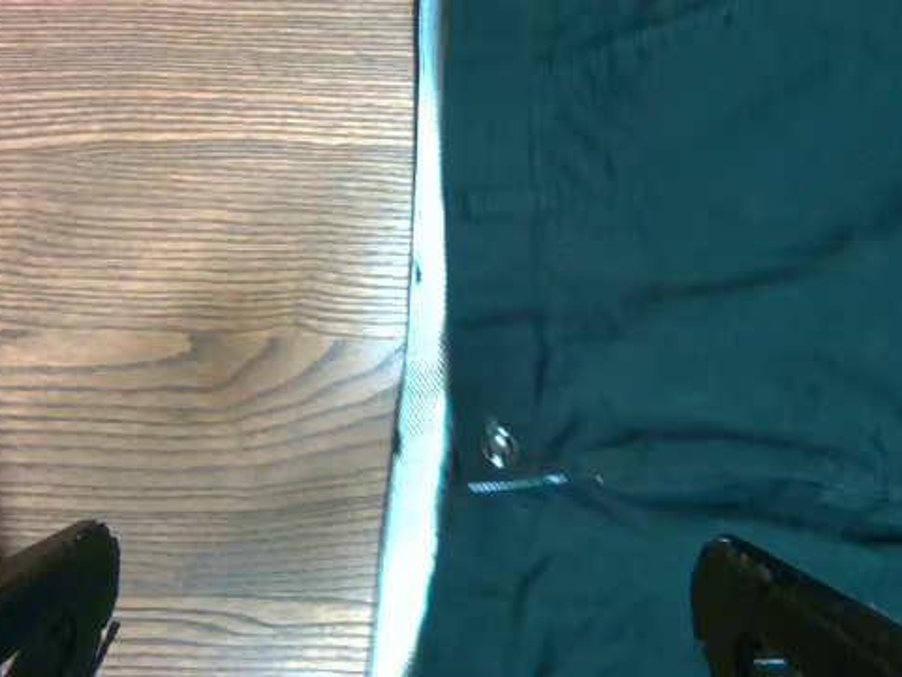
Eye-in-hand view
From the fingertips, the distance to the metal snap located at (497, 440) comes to 19.6 cm.
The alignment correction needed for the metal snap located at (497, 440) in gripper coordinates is 4.1 cm right and 9.6 cm down.
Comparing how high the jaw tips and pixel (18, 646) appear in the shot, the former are higher.
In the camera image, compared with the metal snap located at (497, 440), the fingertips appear lower.
